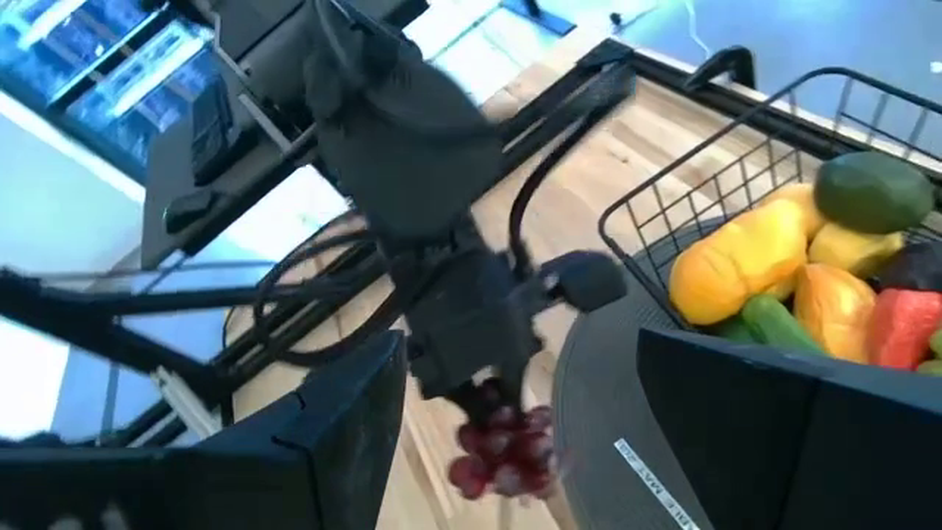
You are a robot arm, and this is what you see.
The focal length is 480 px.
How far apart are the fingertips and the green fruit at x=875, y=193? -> 36.3 cm.
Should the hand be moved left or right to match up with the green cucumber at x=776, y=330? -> Right.
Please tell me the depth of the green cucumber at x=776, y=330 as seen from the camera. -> 32.7 cm.
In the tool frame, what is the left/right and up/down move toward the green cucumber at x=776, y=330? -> Right: 19.2 cm, down: 10.0 cm.
